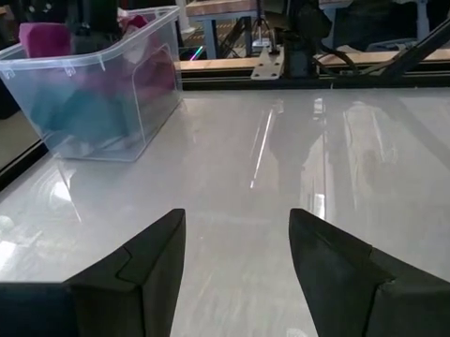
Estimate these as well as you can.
In the gripper frame, how far must I translate up or down so I'm aligned with the purple towel @ <45, 37>? Offset is 0.084 m up.
How deep is the purple towel @ <45, 37> relative to the fingertips, in the gripper's pointing direction? 0.314 m more.
Where does the purple towel @ <45, 37> sit, left or right, with respect to the gripper? Left for the purple towel @ <45, 37>.
